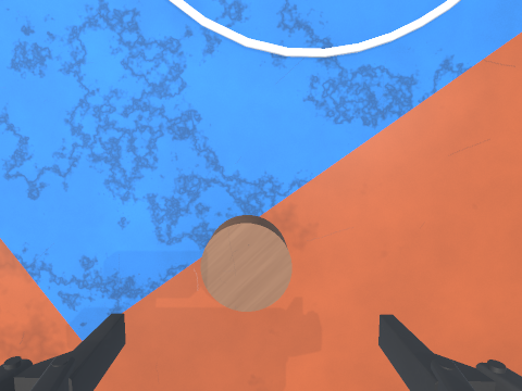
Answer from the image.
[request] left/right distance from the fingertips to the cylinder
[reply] 3 mm left
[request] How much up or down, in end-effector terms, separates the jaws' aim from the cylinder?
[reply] 7 mm up
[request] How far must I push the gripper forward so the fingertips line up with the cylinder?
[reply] ~64 mm
